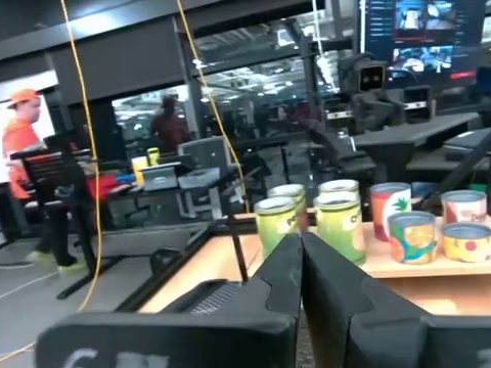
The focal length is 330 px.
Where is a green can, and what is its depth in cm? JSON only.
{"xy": [274, 209], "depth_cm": 48.3}
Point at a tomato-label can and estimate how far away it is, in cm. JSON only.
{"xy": [390, 193], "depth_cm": 52.3}
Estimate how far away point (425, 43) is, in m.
1.054
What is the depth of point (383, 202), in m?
0.528
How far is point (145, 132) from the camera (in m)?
4.139
